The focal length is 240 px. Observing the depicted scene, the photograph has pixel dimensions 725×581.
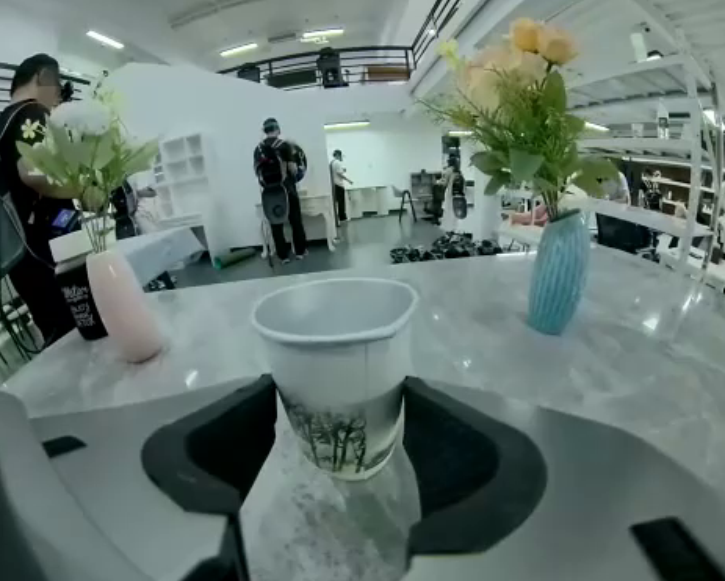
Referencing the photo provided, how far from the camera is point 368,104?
3.79 meters

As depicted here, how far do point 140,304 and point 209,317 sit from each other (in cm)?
10.3

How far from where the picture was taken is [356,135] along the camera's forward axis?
4343 mm

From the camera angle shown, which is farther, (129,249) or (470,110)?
(129,249)

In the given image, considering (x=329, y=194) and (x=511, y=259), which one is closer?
(x=511, y=259)

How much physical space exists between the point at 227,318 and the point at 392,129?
5360 millimetres

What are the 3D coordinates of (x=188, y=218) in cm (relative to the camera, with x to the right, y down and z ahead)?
(-236.2, -94.8, 262.8)

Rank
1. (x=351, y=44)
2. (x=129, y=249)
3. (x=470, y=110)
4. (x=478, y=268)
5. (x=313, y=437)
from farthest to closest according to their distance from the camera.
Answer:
(x=351, y=44) → (x=129, y=249) → (x=478, y=268) → (x=470, y=110) → (x=313, y=437)

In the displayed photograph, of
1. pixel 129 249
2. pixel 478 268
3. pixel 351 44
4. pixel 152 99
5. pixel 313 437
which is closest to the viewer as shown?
pixel 313 437

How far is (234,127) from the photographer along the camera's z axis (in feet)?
8.22

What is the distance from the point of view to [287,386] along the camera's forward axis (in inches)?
3.20

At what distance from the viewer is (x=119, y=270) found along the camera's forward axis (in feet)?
0.56

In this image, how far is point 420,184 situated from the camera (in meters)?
4.71

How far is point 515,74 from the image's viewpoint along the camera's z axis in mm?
126

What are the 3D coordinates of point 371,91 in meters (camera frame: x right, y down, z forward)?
(0.266, -3.828, 3.680)

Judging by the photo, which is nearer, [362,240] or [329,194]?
[329,194]

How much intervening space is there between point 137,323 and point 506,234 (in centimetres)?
301.4

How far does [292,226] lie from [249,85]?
2196 millimetres

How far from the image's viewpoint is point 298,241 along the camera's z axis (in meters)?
2.88

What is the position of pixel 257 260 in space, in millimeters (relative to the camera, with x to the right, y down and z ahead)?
(-1402, -384, 2957)

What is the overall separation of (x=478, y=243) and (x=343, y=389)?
2747 millimetres

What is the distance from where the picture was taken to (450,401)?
0.244 ft

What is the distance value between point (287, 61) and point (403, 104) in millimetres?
2538
